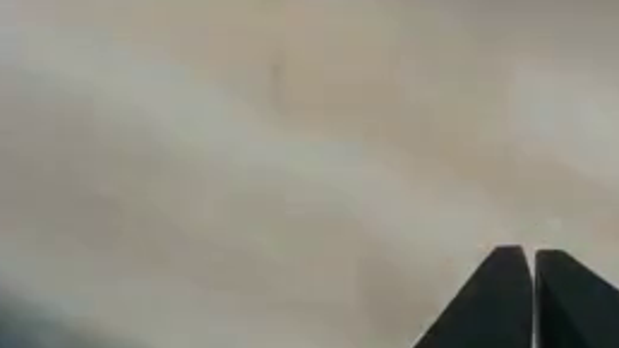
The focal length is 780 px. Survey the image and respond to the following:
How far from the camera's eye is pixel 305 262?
352 mm

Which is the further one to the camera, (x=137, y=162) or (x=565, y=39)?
(x=137, y=162)

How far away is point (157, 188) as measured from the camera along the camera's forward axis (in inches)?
14.66

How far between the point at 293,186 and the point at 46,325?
198mm

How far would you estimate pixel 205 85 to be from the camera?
1.088ft

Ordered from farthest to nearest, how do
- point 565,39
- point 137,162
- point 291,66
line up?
point 137,162, point 291,66, point 565,39

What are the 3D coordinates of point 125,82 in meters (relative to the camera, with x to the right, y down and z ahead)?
(-0.075, -0.039, 0.351)

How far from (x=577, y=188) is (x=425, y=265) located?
0.249 ft

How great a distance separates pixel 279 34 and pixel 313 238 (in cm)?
9.1

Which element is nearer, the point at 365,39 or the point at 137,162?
the point at 365,39

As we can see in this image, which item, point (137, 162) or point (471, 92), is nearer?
point (471, 92)

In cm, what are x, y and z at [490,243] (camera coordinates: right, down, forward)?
(7.1, 2.7, 30.2)

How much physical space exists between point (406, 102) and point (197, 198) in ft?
0.385

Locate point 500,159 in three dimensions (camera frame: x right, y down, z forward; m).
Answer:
(0.070, -0.005, 0.282)

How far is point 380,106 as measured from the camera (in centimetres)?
29.7

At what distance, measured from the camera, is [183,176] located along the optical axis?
1.186ft

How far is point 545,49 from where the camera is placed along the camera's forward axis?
0.254 m

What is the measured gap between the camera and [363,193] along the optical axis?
1.048ft

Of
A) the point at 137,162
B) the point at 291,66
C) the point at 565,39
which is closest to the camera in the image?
the point at 565,39

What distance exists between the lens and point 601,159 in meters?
0.263

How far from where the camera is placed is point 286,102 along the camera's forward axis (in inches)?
12.45

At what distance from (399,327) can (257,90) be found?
0.392 feet

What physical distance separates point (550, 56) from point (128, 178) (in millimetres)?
206
